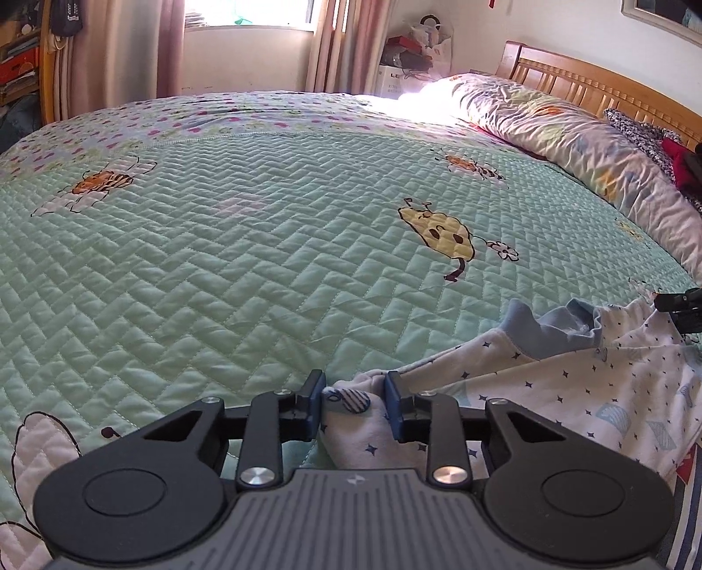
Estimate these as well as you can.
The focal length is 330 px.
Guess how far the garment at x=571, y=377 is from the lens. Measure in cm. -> 16 cm
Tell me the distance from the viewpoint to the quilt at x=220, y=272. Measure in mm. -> 202 mm
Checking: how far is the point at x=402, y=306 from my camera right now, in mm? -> 205 mm
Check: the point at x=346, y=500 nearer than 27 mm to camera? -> Nope
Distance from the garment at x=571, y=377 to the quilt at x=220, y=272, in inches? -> 9 in
